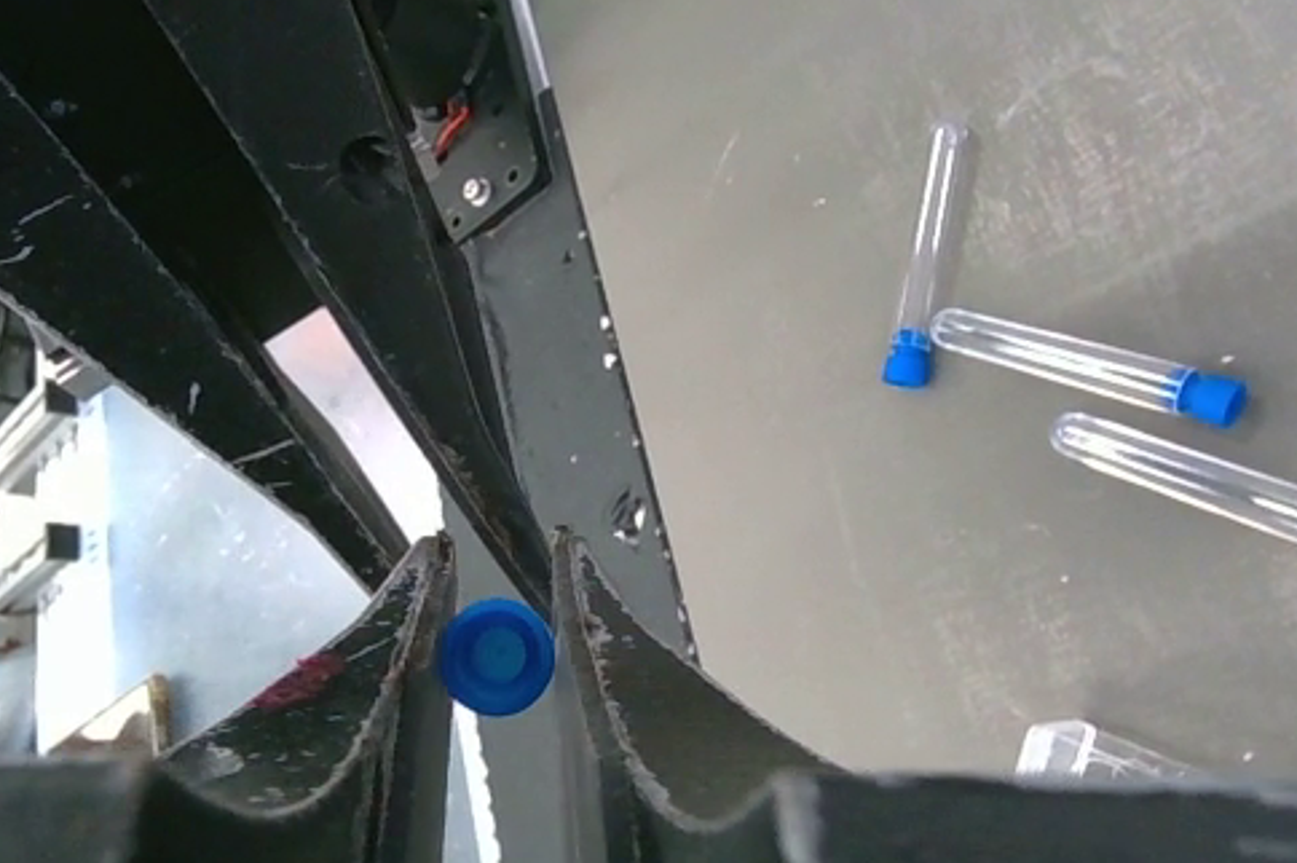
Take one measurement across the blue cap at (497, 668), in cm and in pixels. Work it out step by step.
Physical size ~ 1.3 cm
Edges: (497, 599), (497, 714)
Apparent size = 714 - 599 = 115 px
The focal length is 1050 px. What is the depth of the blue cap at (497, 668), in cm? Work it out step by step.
Distance from the camera = focal length * physical size / apparent size = 1050 * 1.3 / 115 = 11.9 cm
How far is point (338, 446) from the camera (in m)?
0.16
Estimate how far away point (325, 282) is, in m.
0.14
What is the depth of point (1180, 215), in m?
0.29
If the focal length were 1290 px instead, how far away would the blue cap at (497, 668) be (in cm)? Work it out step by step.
Distance from the camera = focal length * physical size / apparent size = 1290 * 1.3 / 115 = 14.6 cm
